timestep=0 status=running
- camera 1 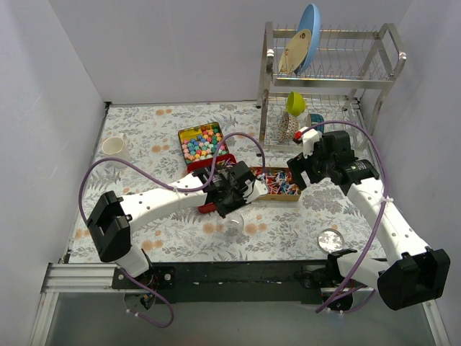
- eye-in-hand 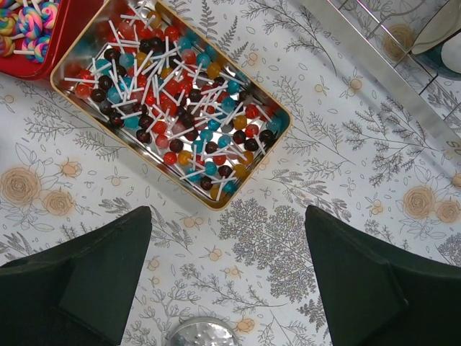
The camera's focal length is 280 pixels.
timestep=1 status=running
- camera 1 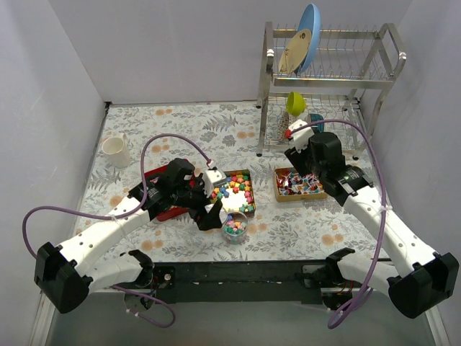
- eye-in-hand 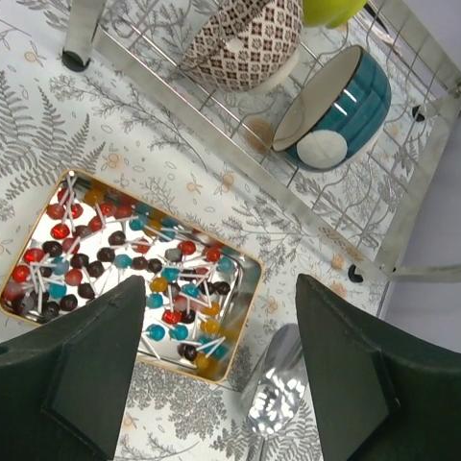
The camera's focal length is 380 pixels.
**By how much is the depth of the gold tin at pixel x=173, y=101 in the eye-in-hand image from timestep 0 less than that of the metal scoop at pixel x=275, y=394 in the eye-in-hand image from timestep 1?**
0.129 meters

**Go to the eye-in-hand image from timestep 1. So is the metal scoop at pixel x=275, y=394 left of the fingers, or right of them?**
right

